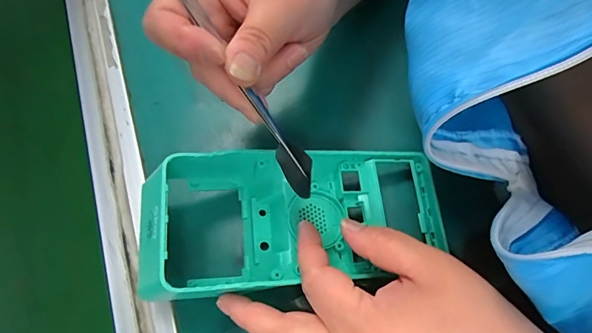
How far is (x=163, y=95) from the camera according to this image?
0.337m

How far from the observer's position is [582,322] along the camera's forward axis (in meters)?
0.200

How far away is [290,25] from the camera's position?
216mm

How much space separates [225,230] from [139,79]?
5.95 inches

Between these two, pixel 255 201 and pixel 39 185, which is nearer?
pixel 255 201

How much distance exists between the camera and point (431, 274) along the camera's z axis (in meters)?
0.203

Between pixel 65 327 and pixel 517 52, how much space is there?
0.691 metres

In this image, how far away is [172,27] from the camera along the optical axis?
199 millimetres

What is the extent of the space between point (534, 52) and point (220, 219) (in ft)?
0.680

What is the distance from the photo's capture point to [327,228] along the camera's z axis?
267mm

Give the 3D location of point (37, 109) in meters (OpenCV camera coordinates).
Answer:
(-0.329, -0.073, 0.536)

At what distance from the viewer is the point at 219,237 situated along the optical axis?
0.933ft

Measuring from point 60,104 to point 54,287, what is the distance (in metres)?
0.272

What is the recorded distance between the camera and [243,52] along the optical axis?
0.204m

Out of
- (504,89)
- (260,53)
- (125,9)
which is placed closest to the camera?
(504,89)

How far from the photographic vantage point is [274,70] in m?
0.228

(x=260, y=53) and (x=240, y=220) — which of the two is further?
(x=240, y=220)

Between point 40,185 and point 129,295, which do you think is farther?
point 40,185

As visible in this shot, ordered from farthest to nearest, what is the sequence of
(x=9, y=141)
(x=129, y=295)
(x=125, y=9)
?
(x=9, y=141) → (x=125, y=9) → (x=129, y=295)

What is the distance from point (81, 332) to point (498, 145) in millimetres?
655

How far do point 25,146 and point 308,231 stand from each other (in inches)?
19.08

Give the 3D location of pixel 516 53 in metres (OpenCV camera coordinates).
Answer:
(0.092, -0.047, 0.176)

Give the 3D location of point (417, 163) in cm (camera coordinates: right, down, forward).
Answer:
(8.2, -0.2, 28.4)
